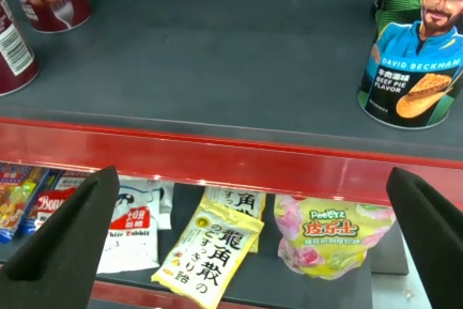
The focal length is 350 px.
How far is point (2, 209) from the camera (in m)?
0.717
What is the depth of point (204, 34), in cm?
34.5
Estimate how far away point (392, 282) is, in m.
1.169
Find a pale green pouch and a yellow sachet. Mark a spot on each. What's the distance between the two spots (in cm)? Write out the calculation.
Pale green pouch: pixel (327, 233), depth: about 54.4 cm
Yellow sachet: pixel (209, 255), depth: about 65.4 cm
Offset across the image: about 19.7 cm
Depth offset = 65.4 - 54.4 = 11.0 cm
Distance = sqrt(offset across the image^2 + depth offset^2) = sqrt(19.7^2 + 11.0^2) = 22.6 cm
